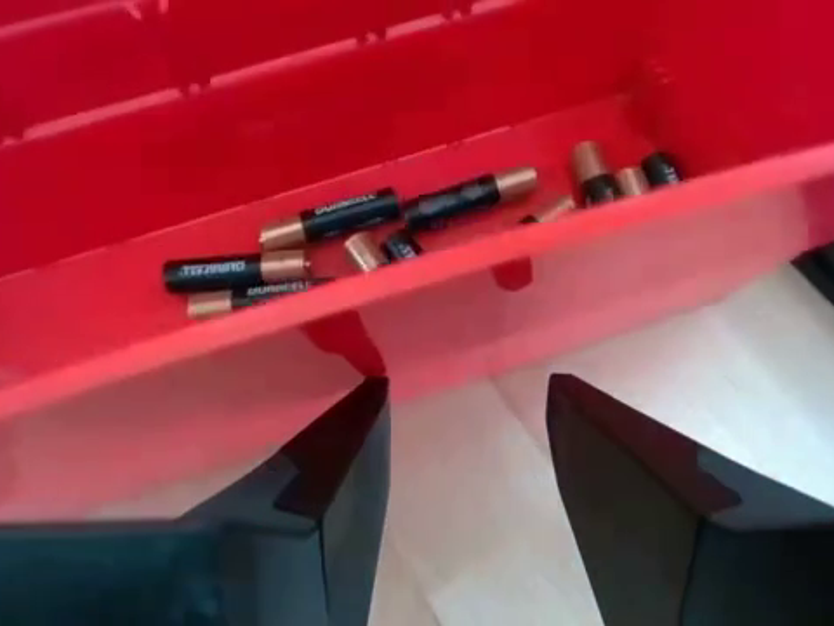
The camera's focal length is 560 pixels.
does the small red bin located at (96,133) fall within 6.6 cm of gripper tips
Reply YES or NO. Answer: NO
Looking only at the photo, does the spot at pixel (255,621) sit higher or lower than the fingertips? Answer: lower
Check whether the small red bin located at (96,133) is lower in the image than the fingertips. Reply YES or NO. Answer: NO
